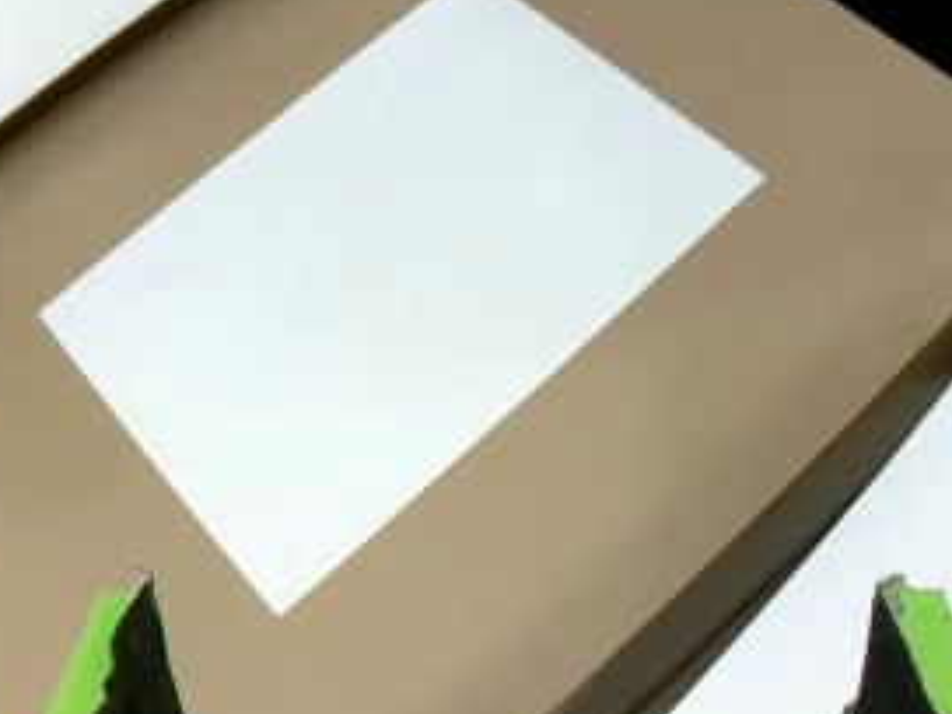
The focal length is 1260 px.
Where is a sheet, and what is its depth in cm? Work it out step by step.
Position in the image: (411, 250)
Endpoints: (157, 467), (611, 66)
Size in pixels = sqrt((611 - 157)^2 + (467 - 66)^2) = 606 px
Actual size ≈ 29.3 cm
Depth = focal length * actual size / size in pixels = 1260 * 29.3 / 606 = 60.9 cm
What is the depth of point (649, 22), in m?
0.641
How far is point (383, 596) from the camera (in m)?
0.504
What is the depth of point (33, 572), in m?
0.532
